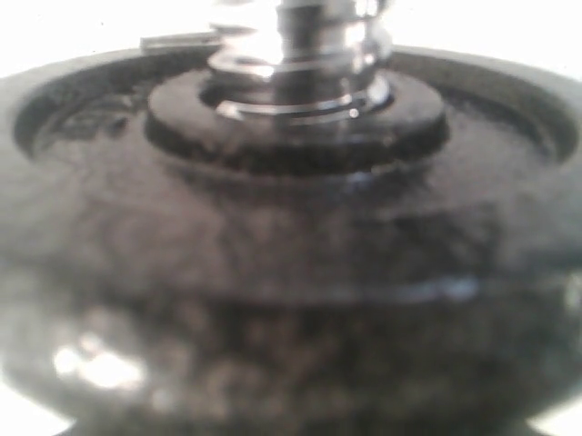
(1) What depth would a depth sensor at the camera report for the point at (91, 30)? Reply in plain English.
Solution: Roughly 164 millimetres.
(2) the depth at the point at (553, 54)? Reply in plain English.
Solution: The depth is 196 millimetres.
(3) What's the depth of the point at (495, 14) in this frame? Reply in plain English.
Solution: The depth is 192 millimetres.
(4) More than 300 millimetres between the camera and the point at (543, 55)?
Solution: No.
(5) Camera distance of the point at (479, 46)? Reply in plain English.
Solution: Approximately 192 millimetres.
